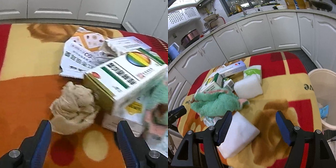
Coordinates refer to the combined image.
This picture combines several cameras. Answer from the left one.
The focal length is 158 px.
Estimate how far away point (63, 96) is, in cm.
16.2
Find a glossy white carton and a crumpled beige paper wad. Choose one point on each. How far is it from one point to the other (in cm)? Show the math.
Glossy white carton: pixel (124, 78), depth: about 16.5 cm
Crumpled beige paper wad: pixel (73, 111), depth: about 16.1 cm
Gap across the image: about 6.4 cm
Depth gap = 16.5 - 16.1 = 0.4 cm
Straight-line distance = sqrt(gap across the image^2 + depth gap^2) = sqrt(6.4^2 + 0.4^2) = 6.4 cm
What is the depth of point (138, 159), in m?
0.07
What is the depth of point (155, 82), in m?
0.19
